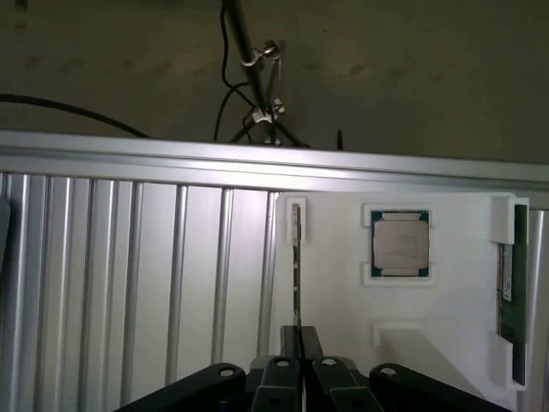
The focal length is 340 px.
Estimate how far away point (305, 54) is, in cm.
114.9
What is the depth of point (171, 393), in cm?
8.8
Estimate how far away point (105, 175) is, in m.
0.293
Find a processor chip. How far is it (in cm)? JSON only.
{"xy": [399, 232], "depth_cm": 26.4}
